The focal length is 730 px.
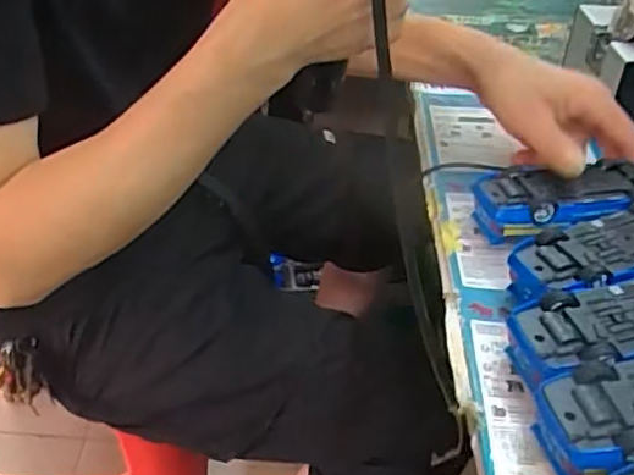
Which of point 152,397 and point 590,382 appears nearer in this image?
point 590,382

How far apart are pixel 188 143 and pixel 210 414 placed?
346mm

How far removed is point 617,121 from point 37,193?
41.8 cm

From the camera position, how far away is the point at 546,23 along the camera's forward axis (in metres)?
0.856

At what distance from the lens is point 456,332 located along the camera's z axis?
459 millimetres

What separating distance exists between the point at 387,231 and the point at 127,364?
14.96 inches

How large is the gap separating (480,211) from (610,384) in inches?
7.30

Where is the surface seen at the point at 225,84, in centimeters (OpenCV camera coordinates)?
(-5.4, -8.9, 42.1)

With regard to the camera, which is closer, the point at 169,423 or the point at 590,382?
the point at 590,382

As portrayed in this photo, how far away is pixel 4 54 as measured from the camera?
1.442 ft

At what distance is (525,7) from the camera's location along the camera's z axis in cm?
91.6

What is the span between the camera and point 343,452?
2.347 feet

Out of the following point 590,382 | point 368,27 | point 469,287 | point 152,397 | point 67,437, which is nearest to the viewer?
point 590,382

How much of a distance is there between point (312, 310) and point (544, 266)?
303mm

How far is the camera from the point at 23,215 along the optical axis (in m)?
0.462

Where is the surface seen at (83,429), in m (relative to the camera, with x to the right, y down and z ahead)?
(-0.376, 0.307, 1.175)

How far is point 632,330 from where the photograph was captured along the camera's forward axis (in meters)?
0.416

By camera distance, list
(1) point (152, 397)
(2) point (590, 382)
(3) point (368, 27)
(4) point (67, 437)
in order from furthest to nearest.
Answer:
(4) point (67, 437), (1) point (152, 397), (3) point (368, 27), (2) point (590, 382)

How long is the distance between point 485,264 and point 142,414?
0.373 metres

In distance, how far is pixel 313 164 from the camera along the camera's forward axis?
3.028ft

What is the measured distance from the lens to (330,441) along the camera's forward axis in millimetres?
714

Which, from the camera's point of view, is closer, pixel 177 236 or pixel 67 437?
pixel 177 236

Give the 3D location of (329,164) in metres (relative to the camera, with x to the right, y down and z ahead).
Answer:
(0.014, -0.094, 0.932)
